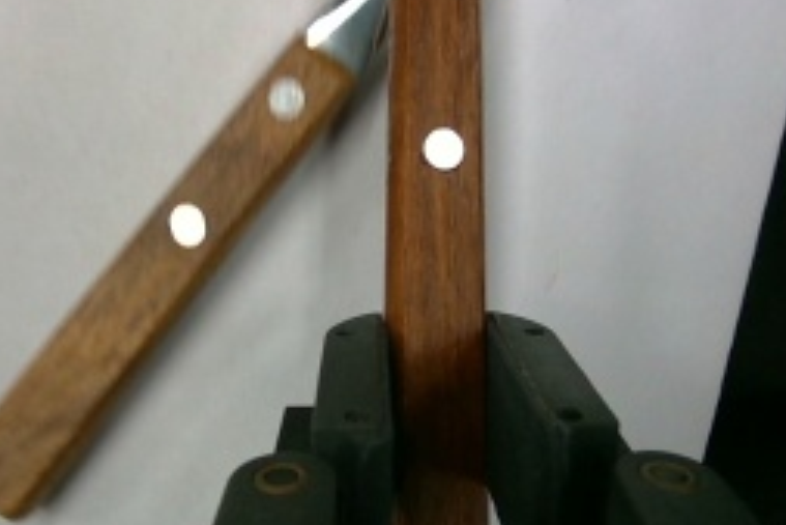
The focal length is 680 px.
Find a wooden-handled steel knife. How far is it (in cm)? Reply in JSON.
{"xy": [436, 262], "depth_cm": 8.6}
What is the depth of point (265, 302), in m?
0.12
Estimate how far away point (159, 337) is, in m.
0.12
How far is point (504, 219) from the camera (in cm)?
12.4
